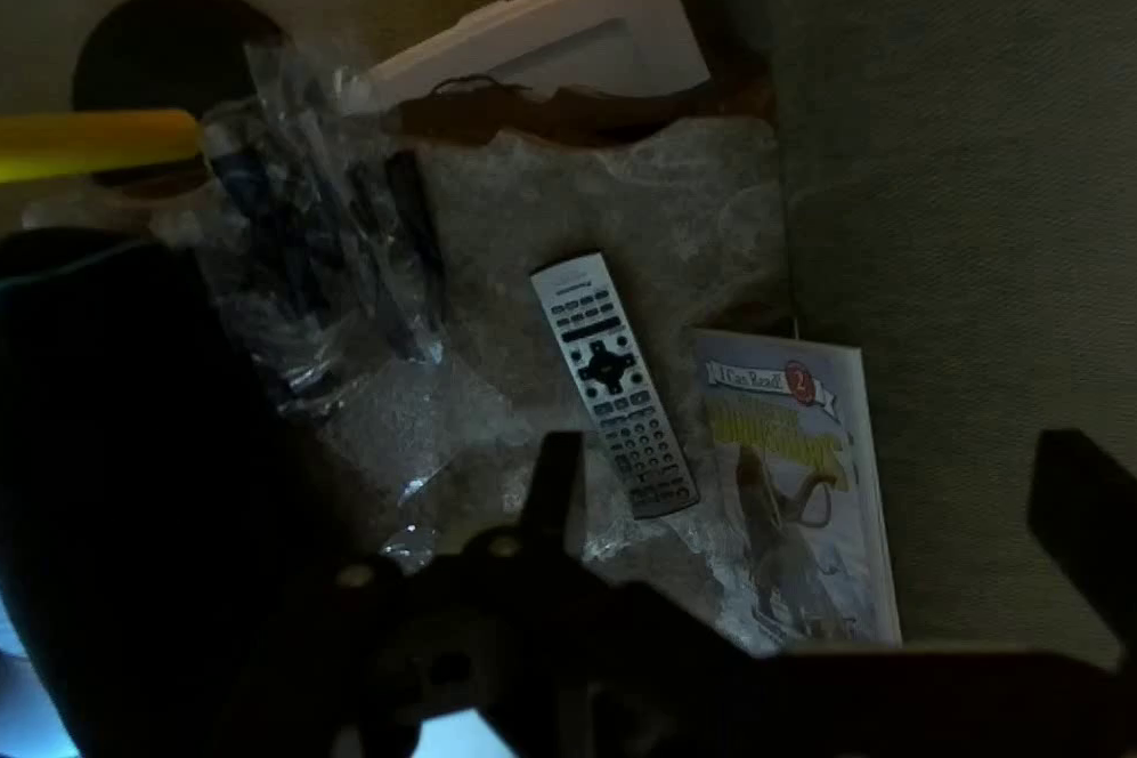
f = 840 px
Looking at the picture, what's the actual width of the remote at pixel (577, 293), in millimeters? 48 millimeters
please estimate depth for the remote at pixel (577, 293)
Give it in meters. 0.527 meters
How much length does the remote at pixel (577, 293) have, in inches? 7.4 inches
